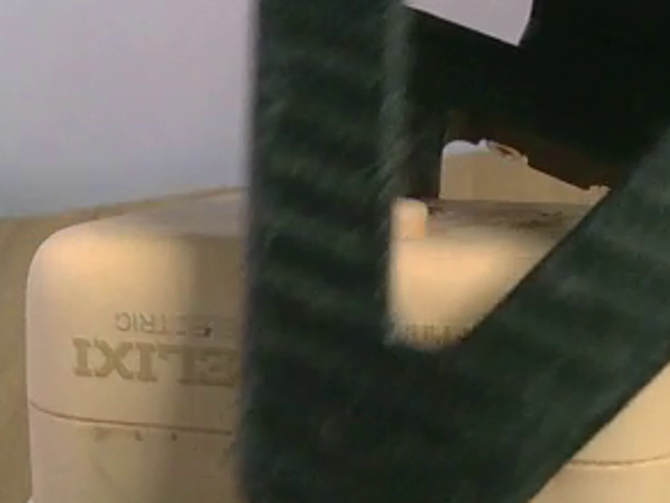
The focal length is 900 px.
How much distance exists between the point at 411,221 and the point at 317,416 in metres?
0.018

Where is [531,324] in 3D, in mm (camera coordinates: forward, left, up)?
(61, -13, -5)

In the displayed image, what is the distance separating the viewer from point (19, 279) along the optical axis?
65.5cm

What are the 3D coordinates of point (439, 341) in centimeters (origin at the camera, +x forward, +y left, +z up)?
(6.7, -0.8, -0.7)

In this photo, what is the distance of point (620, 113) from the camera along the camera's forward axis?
5.50 inches

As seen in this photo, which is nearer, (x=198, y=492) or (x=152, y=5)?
(x=198, y=492)

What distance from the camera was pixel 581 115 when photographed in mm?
142

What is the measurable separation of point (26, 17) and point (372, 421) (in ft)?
2.319

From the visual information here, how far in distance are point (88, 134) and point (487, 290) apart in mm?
729

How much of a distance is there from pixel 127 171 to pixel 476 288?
733 mm

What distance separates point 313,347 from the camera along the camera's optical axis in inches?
2.47

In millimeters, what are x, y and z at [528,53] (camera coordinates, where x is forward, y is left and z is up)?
(146, -31, 32)

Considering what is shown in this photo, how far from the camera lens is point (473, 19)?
652 mm

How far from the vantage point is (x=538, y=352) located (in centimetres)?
6.0

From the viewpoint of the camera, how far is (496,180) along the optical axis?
2.008 ft

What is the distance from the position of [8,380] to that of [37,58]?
0.932 feet

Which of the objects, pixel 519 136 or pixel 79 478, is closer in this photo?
pixel 79 478

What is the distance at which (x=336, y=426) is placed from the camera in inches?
2.45

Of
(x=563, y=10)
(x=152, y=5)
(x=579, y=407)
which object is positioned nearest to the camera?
(x=579, y=407)

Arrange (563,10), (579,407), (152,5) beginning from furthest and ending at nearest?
(152,5)
(563,10)
(579,407)

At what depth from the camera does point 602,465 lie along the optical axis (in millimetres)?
68

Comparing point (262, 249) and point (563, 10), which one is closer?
point (262, 249)

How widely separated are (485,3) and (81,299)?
611mm
